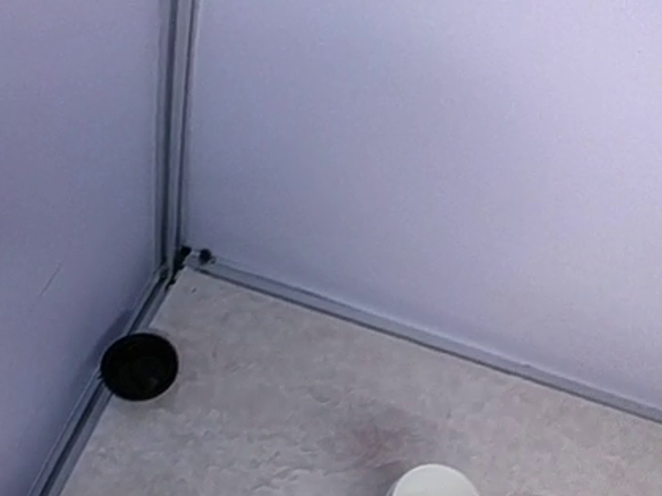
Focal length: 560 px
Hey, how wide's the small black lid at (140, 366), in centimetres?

9.0 centimetres

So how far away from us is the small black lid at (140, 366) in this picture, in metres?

0.644 metres

